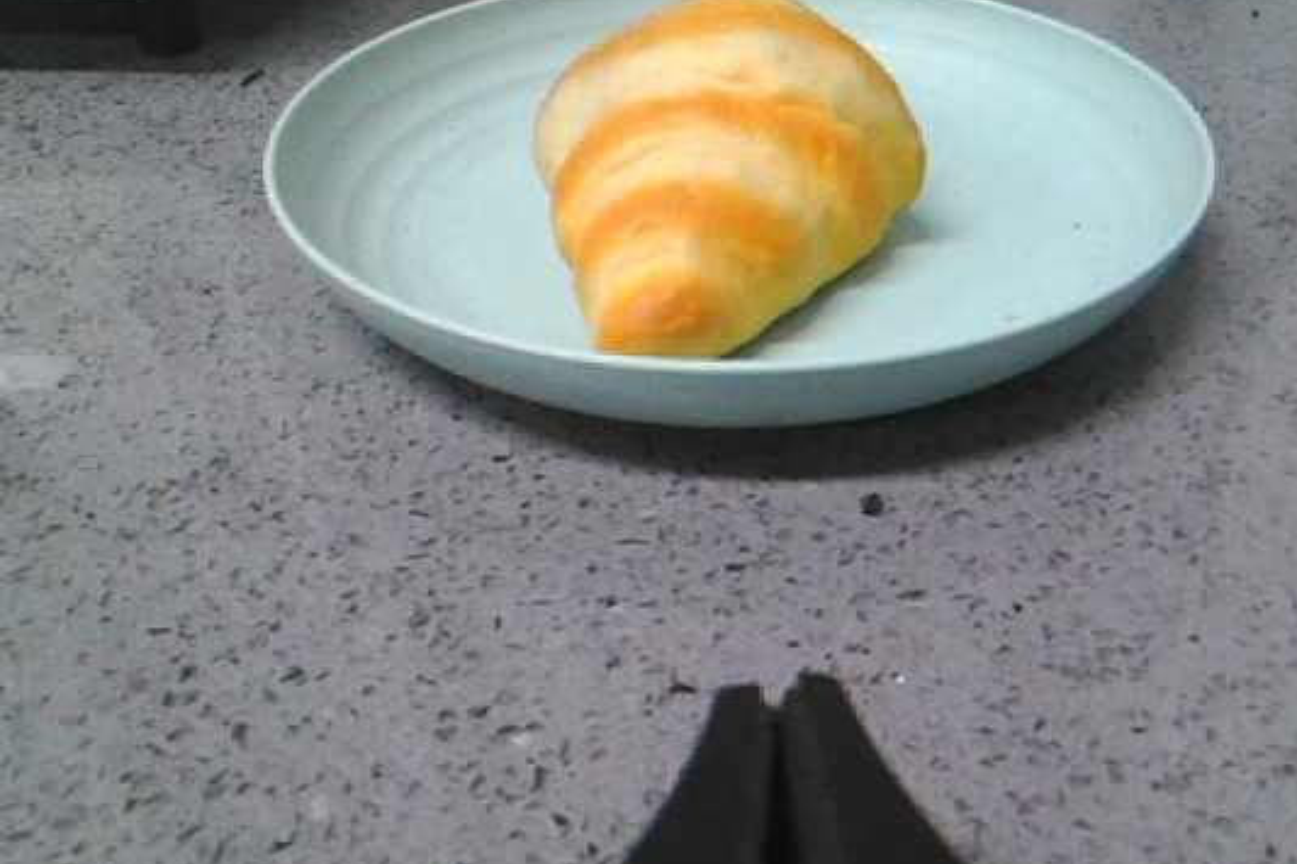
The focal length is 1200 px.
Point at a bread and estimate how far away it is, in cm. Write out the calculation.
Pixel: (726, 149)
Edge pixels: (562, 251), (889, 78)
Apparent size = sqrt((889 - 562)**2 + (251 - 78)**2) = 370 px
Real size ~ 7.6 cm
Depth = focal length * real size / apparent size = 1200 * 7.6 / 370 = 24.6 cm
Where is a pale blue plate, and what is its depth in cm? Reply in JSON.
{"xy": [1067, 186], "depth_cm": 29.1}
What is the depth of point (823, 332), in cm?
24.3
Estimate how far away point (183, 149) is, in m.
0.31
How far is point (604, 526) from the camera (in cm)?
19.9
